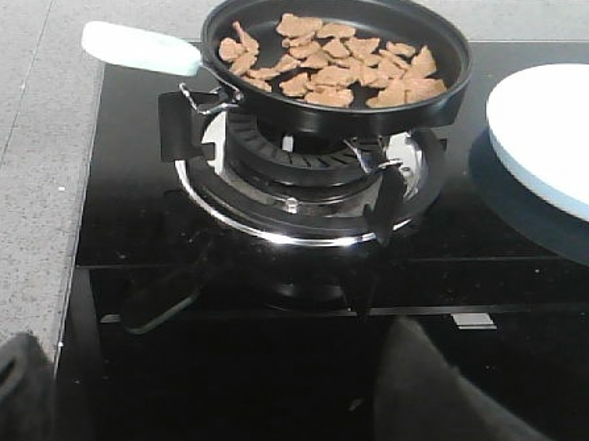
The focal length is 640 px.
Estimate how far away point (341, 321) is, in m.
0.351
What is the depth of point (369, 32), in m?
0.453
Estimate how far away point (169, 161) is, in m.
0.418
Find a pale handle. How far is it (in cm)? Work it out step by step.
Location: (145, 50)
Opposite edges: (82, 38), (200, 61)
Size in pixels = √((200 - 82)² + (61 - 38)²) = 120 px
Physical size ≈ 6.3 cm
Depth = focal length × physical size / size in pixels = 640 × 6.3 / 120 = 33.6 cm
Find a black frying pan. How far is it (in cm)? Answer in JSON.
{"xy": [335, 51], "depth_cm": 41.3}
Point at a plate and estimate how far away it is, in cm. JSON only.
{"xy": [579, 137], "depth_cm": 48.1}
